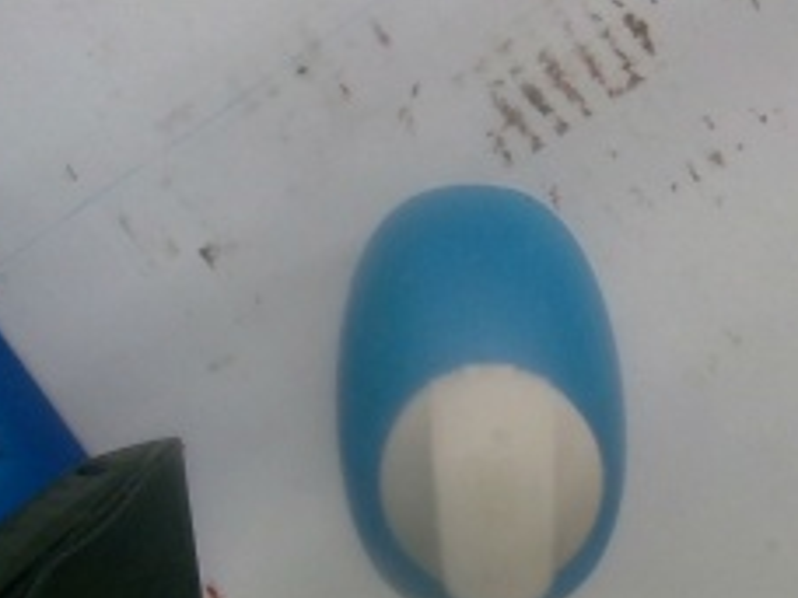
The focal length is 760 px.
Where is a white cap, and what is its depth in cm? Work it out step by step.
Position in the image: (495, 470)
Edge pixels: (410, 401), (566, 557)
Size in the image = sqrt((566 - 410)**2 + (557 - 401)**2) = 221 px
True size ~ 3.1 cm
Depth = focal length * true size / size in the image = 760 * 3.1 / 221 = 10.7 cm
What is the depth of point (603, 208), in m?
0.29
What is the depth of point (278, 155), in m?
0.28
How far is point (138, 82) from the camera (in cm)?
27.7
